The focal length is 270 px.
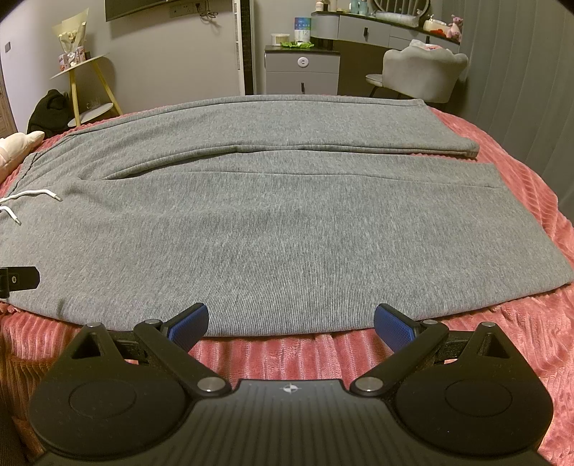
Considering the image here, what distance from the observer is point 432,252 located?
8.09 inches

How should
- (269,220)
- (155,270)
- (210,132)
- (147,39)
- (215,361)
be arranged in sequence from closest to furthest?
(215,361) → (155,270) → (269,220) → (210,132) → (147,39)

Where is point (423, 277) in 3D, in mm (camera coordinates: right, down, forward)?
(103, 27, 189)

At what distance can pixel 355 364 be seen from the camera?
0.151m

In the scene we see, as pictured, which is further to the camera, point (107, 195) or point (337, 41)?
point (337, 41)

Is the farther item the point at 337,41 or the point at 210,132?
the point at 337,41

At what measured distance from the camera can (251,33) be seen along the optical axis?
1.167 m

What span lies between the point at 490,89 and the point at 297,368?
1.580 meters

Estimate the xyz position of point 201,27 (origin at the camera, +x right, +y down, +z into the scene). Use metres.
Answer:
(-0.590, -1.418, 1.267)

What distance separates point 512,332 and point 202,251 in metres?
0.265

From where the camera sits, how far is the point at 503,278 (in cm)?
18.6

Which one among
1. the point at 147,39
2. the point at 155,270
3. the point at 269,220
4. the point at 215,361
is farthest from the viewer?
the point at 147,39

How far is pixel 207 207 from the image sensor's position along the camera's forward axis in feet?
0.757

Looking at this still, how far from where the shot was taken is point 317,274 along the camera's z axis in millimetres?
190

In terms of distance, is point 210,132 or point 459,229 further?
point 210,132

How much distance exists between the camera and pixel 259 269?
0.192m

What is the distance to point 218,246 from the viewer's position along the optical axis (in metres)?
0.204

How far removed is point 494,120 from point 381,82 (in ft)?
2.137

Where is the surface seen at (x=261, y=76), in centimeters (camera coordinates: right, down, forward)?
(-17.3, -99.3, 138.2)

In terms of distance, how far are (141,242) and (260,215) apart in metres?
0.106

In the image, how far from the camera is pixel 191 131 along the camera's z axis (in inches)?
12.83

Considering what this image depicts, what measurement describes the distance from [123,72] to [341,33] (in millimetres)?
1508

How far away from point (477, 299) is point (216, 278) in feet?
0.667
